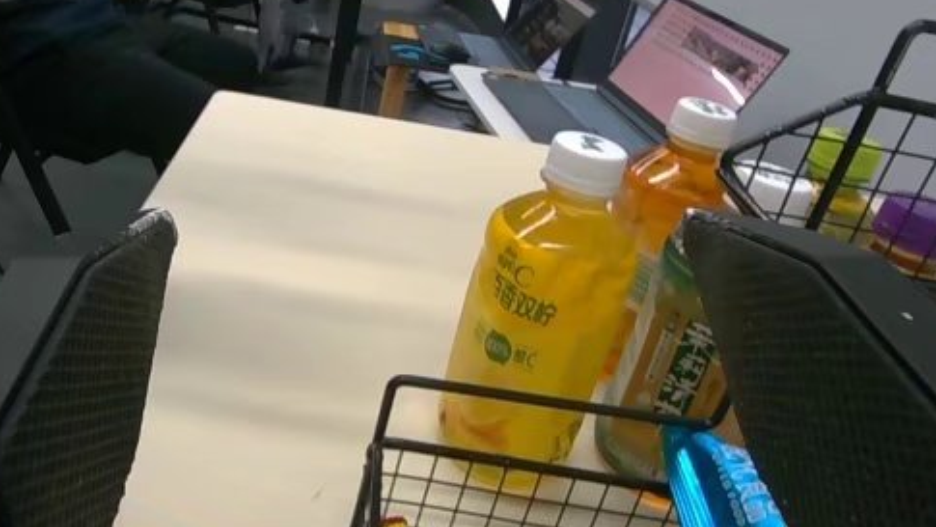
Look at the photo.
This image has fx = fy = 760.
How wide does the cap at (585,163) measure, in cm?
I'd put it at 3 cm.
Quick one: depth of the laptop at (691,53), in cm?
Estimated at 126 cm.
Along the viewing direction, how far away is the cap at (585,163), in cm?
The depth is 30 cm.
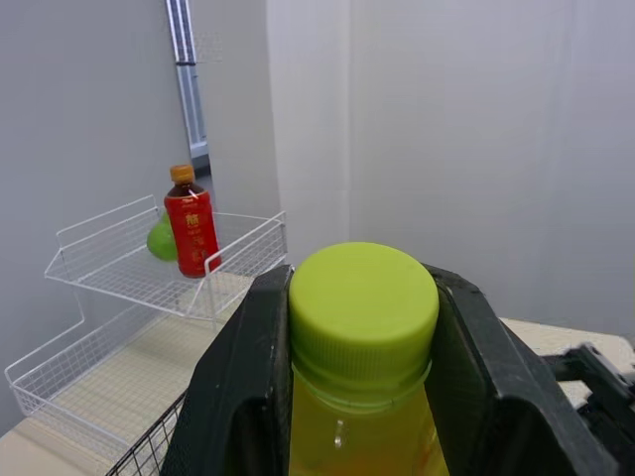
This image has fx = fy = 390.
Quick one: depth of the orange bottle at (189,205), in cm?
Estimated at 48 cm.
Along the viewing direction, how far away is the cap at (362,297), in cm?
The depth is 8 cm.
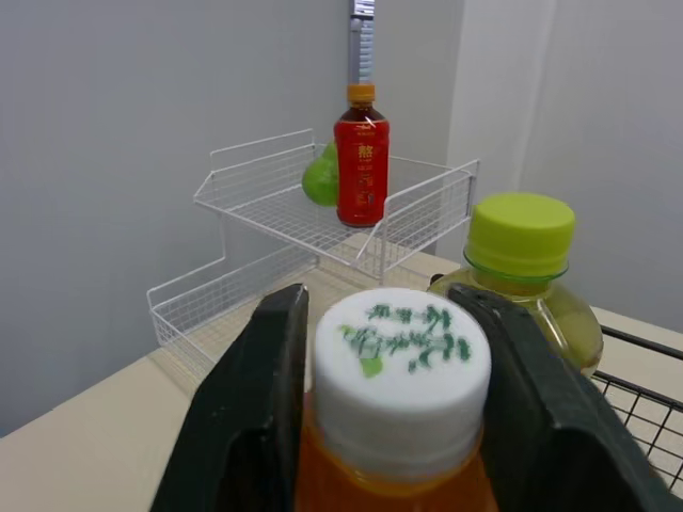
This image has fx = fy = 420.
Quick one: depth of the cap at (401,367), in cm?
Estimated at 7 cm.
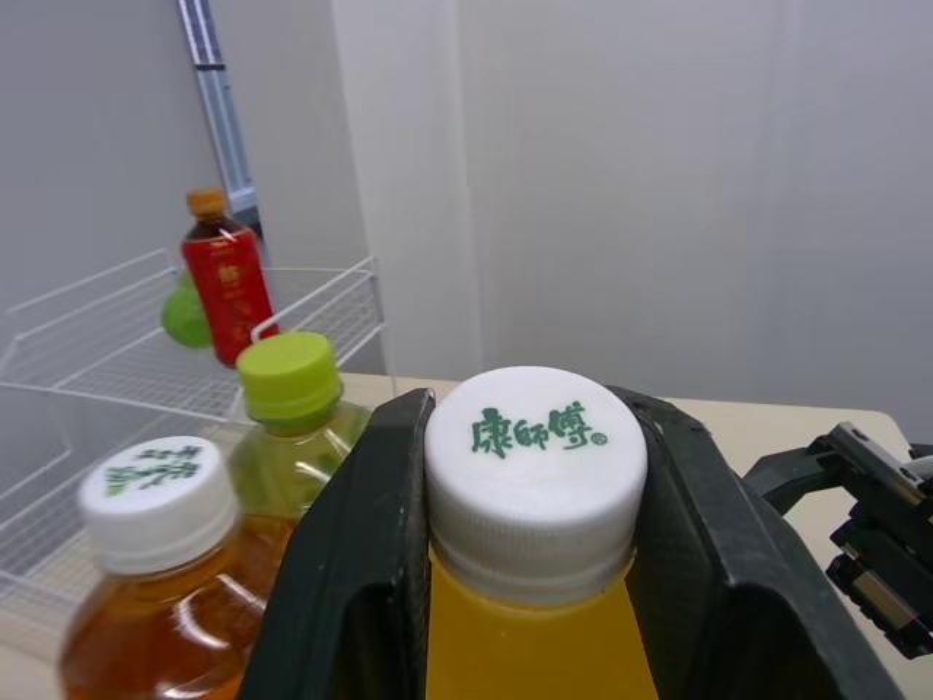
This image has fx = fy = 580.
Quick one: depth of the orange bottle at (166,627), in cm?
Estimated at 14 cm.
